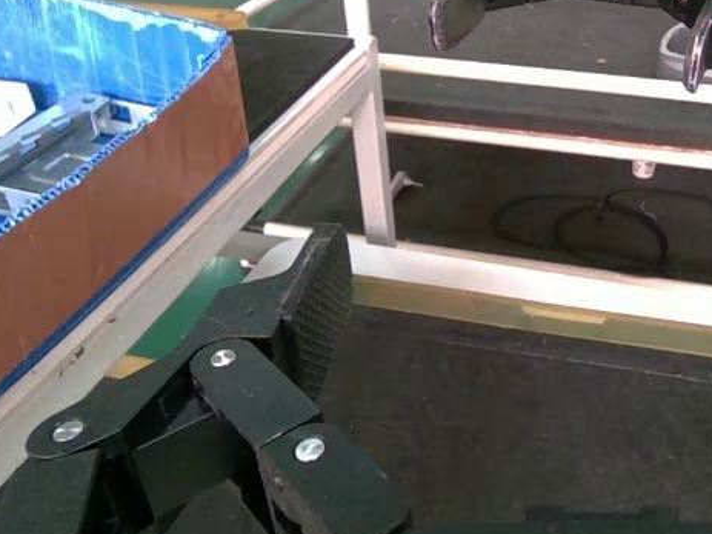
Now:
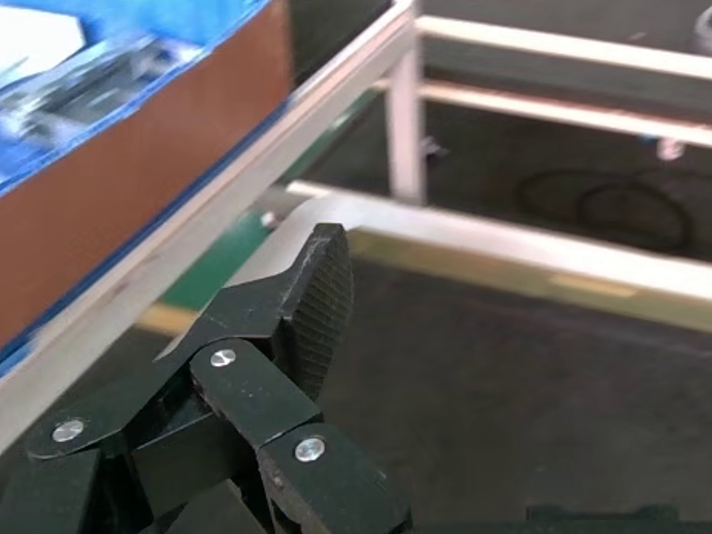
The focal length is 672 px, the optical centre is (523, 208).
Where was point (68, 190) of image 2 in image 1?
[17, 261]
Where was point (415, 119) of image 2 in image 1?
[383, 156]
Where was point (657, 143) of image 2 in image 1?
[629, 164]
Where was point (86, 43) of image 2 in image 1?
[38, 109]
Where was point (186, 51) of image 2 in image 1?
[140, 111]
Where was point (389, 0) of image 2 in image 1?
[348, 44]
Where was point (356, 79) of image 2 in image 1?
[317, 122]
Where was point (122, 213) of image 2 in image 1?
[76, 278]
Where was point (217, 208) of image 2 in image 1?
[177, 264]
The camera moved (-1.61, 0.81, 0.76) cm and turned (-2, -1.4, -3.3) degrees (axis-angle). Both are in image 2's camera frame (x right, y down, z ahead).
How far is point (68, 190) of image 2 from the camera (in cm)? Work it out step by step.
Match in image 1: (17, 261)
Lens distortion: small
With the camera's turn undone = (17, 261) rotated by (2, 1.4, 3.3) degrees = (41, 209)
Parallax in x = 41 - 68 = -27 px
Pixels from centre = 41 - 523 = -482 px
Depth = (focal length × move right - pixels from centre × move ahead) / parallax = (672 × (-1.61) - (-482) × 0.76) / (-27) = (-1081.92 - (-366.32)) / (-27) = -715.6 / (-27) = 26.5 cm
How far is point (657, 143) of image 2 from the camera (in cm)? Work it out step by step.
Match in image 1: (629, 164)
Lens distortion: small
With the camera's turn undone = (629, 164) rotated by (2, 1.4, 3.3) degrees = (649, 147)
Parallax in x = 649 - 657 = -8 px, too small to triangulate
Estimated depth ≈ 166.0 cm
